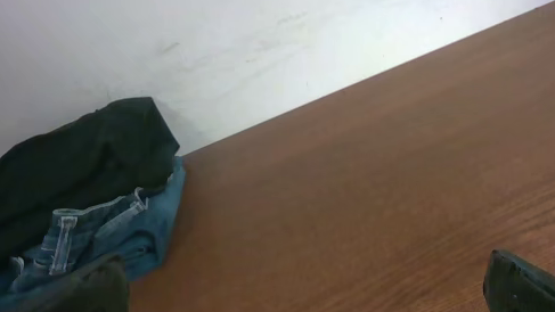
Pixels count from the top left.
Let me know the depth of the surface at (174, 162). I need it in millimetres.
The distance between the camera and the surface at (174, 162) comes out to 587 millimeters.
Which is nearest the camera out of the surface at (145, 123) and the surface at (419, 253)?
Of the surface at (145, 123) and the surface at (419, 253), the camera is closer to the surface at (419, 253).
How much distance lies between the surface at (221, 17) and the surface at (174, 162), point to point, in millimetres?
The vector from the surface at (221, 17) to the surface at (174, 162) has a length of 234 millimeters.
Who's closer to the camera, the surface at (184, 212) or the surface at (221, 17)?
Comparing the surface at (184, 212) and the surface at (221, 17), the smaller distance from the camera belongs to the surface at (184, 212).
